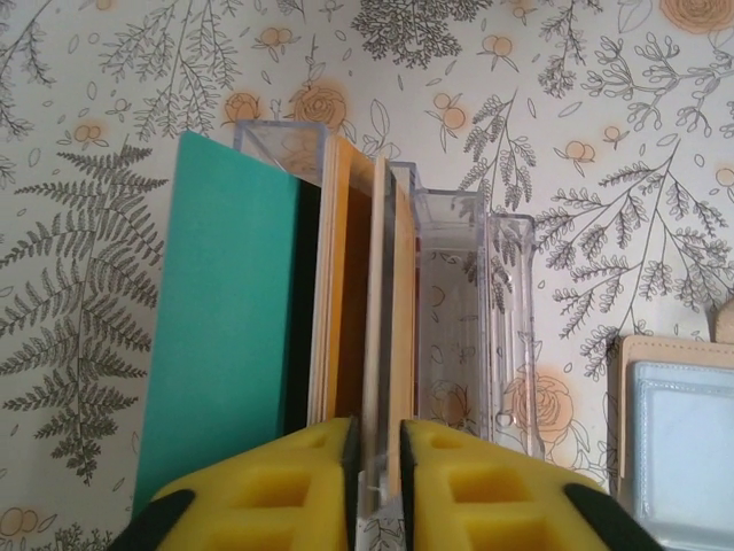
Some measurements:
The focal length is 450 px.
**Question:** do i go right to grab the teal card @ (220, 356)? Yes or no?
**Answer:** No

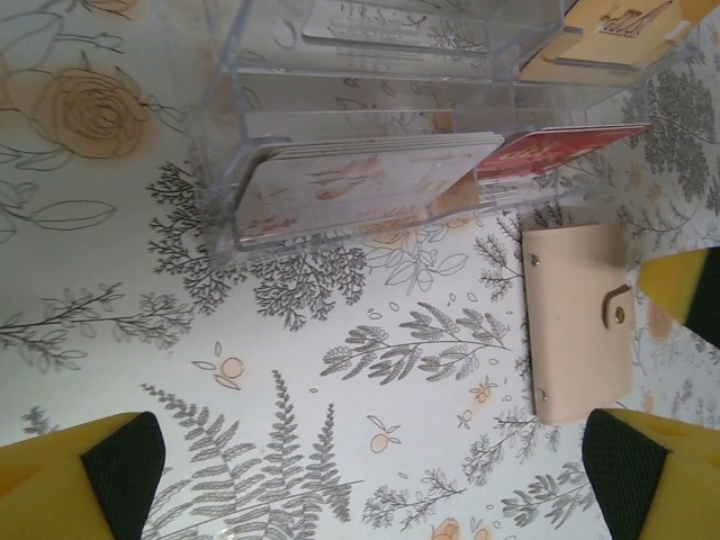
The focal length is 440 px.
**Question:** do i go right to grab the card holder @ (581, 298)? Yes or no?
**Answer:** Yes

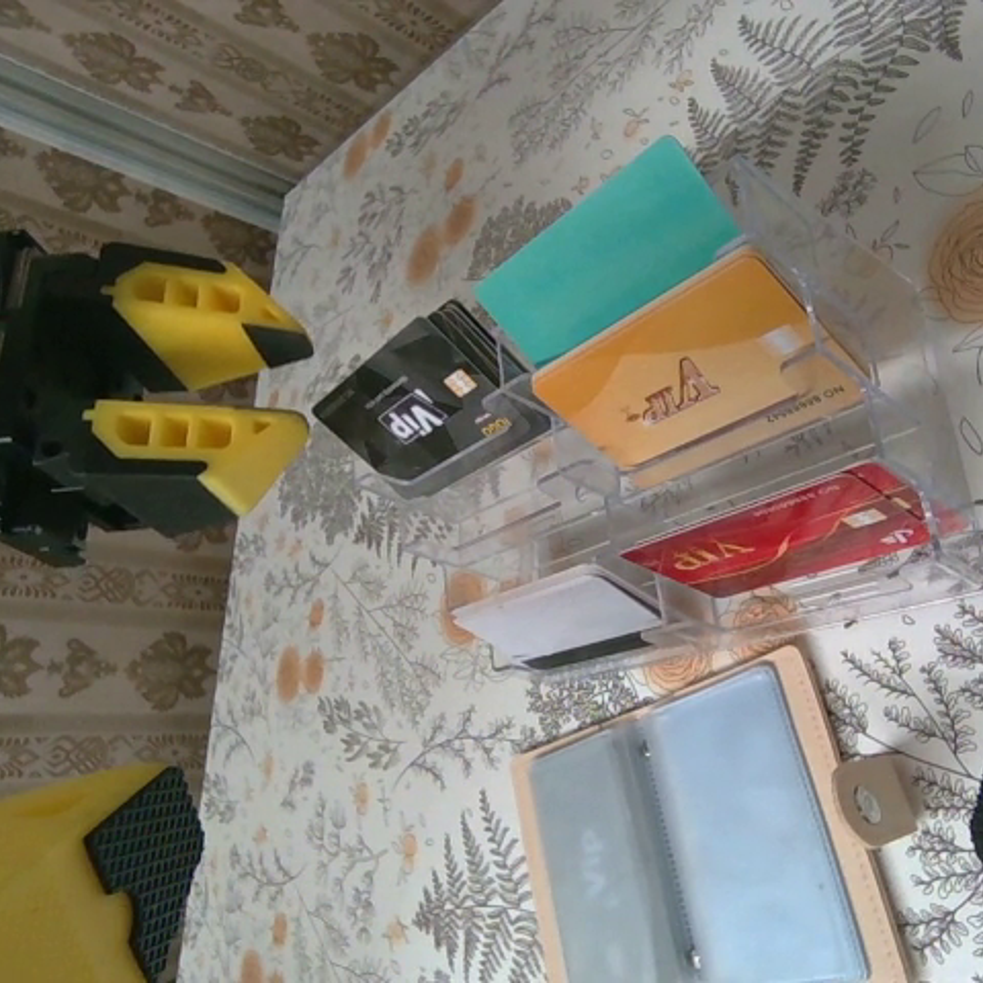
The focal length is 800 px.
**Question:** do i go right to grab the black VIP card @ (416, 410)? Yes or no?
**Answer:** No

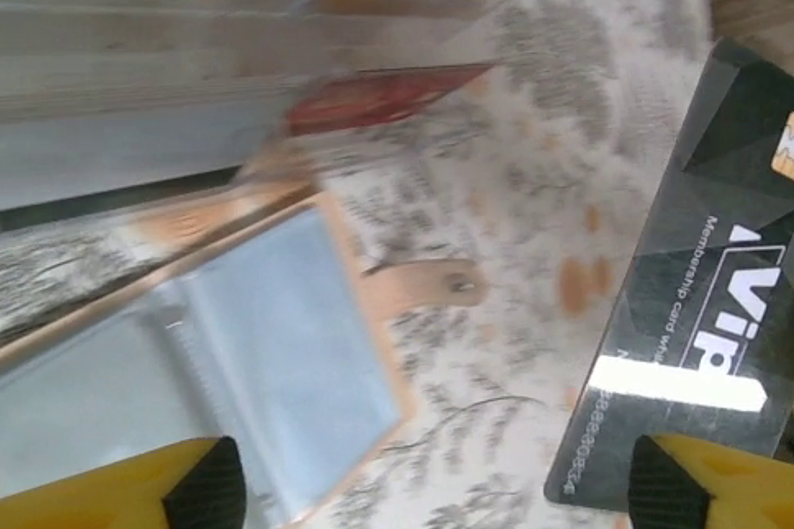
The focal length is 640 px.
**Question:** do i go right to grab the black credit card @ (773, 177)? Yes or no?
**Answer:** Yes

